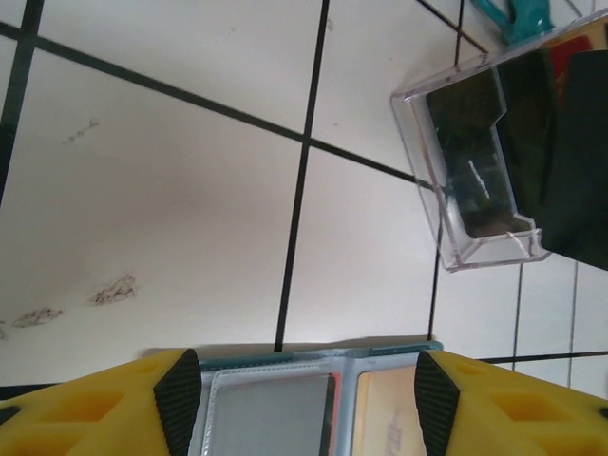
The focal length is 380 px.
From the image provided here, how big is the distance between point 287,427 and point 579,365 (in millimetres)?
319

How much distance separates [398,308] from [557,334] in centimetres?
19.9

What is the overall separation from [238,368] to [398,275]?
9.8cm

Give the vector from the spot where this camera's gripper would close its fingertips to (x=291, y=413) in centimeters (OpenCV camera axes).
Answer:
(-0.6, 3.8, 5.3)

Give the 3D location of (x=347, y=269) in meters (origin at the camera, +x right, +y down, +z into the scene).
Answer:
(0.021, 0.018, 0.176)

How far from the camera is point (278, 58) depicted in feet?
0.51

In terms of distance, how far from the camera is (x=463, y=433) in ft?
0.22

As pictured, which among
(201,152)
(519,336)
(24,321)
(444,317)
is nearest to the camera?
(24,321)

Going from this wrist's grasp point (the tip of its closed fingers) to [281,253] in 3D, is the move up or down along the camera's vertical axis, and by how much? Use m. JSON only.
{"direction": "up", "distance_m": 0.025}

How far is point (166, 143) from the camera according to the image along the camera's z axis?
0.424 feet

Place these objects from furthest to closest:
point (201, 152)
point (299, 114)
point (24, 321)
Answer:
point (299, 114) → point (201, 152) → point (24, 321)

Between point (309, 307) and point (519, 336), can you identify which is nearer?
point (309, 307)

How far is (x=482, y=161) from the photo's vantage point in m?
0.20

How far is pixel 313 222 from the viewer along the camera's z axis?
6.48 inches

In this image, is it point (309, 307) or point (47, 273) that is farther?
point (309, 307)

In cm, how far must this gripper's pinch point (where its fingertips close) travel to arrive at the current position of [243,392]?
5.4

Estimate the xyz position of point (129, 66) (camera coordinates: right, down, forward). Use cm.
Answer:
(-5.7, -5.4, 12.2)

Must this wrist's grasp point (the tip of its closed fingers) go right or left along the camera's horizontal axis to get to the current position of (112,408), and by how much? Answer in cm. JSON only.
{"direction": "left", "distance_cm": 3.4}

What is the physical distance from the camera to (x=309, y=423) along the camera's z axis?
0.494 ft

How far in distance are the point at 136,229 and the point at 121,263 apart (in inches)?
0.47

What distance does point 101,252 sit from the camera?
0.12 meters

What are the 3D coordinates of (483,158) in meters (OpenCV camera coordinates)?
(0.094, -0.038, 0.195)

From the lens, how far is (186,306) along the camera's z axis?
13.3cm

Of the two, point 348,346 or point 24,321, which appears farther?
point 348,346

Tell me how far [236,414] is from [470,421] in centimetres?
9.3

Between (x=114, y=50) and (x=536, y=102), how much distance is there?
0.18m

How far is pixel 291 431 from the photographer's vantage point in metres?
0.15
